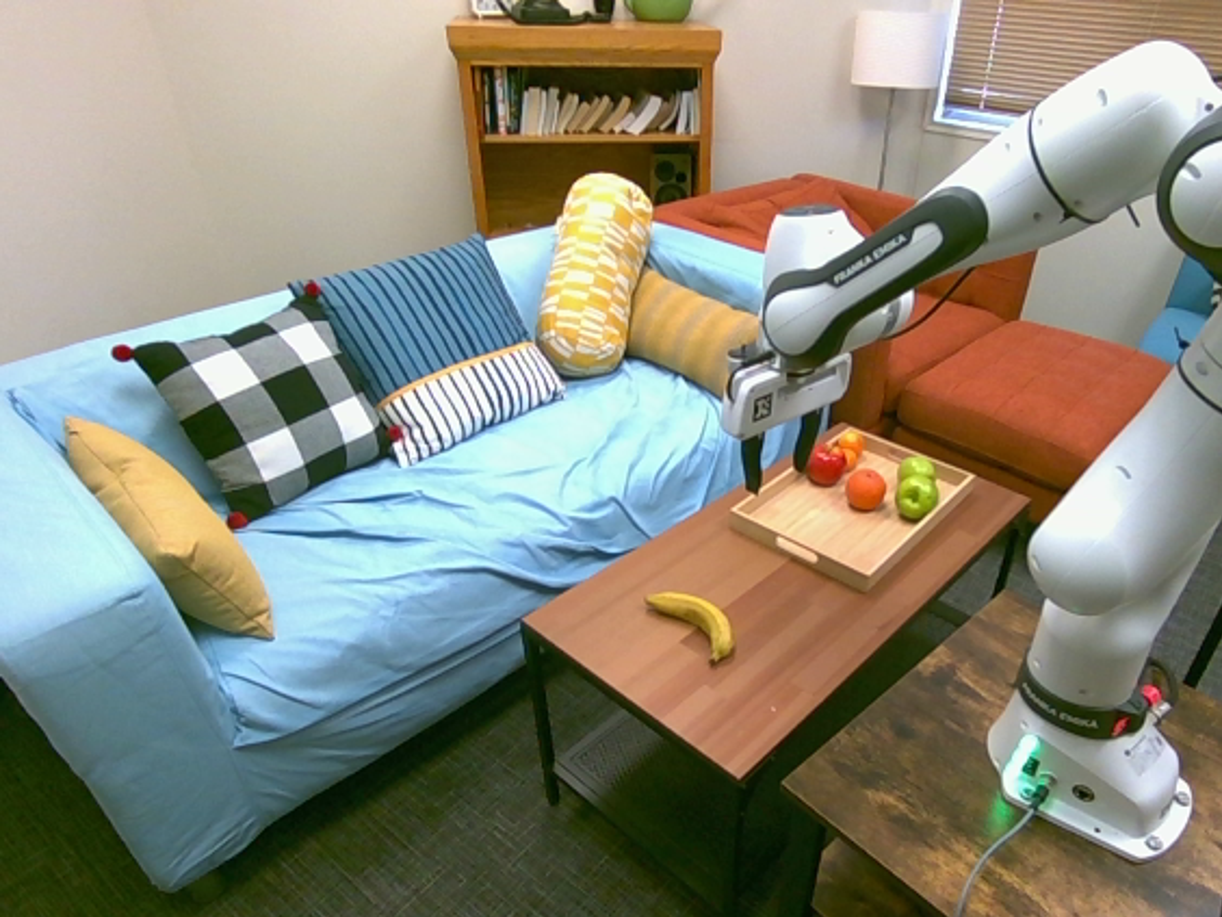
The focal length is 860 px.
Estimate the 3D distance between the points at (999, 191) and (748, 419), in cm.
38.7
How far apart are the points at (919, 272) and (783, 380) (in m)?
0.284
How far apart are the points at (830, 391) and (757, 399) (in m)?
0.138
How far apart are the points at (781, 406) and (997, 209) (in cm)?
37.8
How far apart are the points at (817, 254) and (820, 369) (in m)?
0.175
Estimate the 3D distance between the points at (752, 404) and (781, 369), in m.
0.056
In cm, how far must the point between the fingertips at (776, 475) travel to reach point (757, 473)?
6.1
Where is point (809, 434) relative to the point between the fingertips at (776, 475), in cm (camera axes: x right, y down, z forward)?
4.2, -5.4, -1.3
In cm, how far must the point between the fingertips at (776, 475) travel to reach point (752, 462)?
7.0
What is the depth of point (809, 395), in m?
1.083
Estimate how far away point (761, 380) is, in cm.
100.5
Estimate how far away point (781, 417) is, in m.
1.063
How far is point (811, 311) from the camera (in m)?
0.844
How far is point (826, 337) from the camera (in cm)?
85.0
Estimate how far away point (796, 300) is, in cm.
85.1
